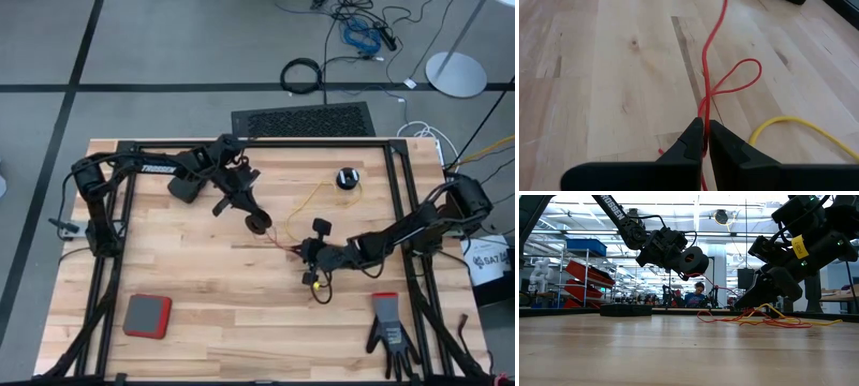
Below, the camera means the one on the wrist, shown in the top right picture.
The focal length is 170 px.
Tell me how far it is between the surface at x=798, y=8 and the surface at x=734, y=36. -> Looks like 19.8 centimetres.
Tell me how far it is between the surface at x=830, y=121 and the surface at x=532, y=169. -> Looks like 26.0 centimetres.
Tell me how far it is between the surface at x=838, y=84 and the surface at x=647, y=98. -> Looks like 24.0 centimetres.
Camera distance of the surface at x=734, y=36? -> 23.5 centimetres, roughly.
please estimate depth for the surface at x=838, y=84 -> Approximately 21.9 centimetres.
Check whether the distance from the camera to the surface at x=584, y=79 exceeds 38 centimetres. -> no
